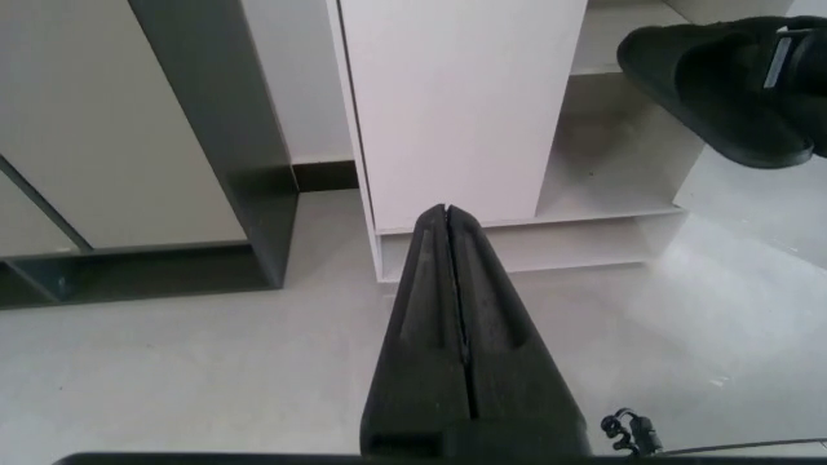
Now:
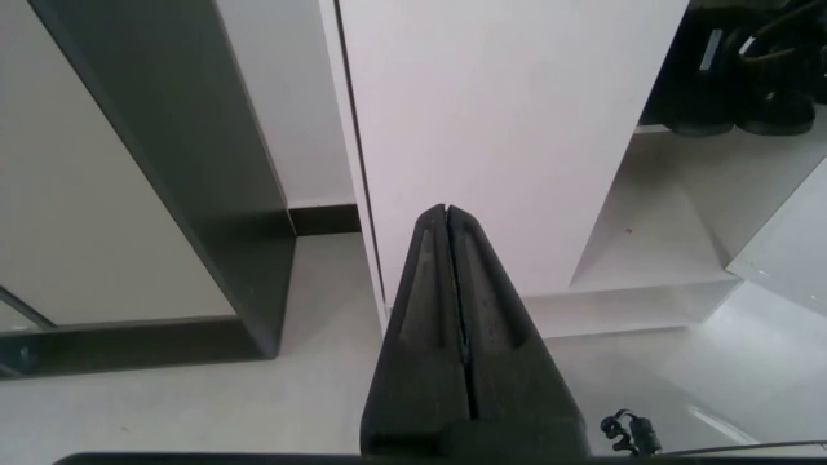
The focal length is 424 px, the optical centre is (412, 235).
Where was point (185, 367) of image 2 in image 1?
[201, 298]
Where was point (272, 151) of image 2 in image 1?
[278, 110]
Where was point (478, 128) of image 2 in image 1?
[444, 58]
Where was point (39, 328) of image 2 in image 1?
[79, 251]
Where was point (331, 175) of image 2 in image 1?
[331, 134]
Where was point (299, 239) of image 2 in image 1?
[301, 195]
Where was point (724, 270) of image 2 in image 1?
[671, 204]
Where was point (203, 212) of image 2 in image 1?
[222, 141]
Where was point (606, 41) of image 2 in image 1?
out of view
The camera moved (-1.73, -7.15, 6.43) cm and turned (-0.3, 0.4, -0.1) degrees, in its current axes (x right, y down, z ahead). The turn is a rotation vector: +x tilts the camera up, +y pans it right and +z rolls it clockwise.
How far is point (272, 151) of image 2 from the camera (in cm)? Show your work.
In image 1: (278, 110)
Lens distortion: small
With the camera's turn undone = (278, 110) rotated by (0.3, -0.4, 0.1) degrees = (275, 107)
Shift in y = 107 - 151 = -44 px
Pixels from centre = 107 - 235 = -128 px
Depth = (focal length · move down - pixels from centre · move ahead) / shift = (424 · (-7.15) - (-128) · 6.43) / (-44) = (-3031.6 - (-823.04)) / (-44) = -2208.56 / (-44) = 50.2 cm
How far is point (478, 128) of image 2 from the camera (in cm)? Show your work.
In image 1: (444, 58)
Lens distortion: small
With the camera's turn undone = (444, 58) rotated by (0.3, -0.4, 0.1) degrees = (441, 56)
Shift in y = 56 - 128 = -72 px
Pixels from centre = 56 - 235 = -179 px
Depth = (focal length · move down - pixels from centre · move ahead) / shift = (424 · (-7.15) - (-179) · 6.43) / (-72) = (-3031.6 - (-1150.97)) / (-72) = -1880.63 / (-72) = 26.1 cm
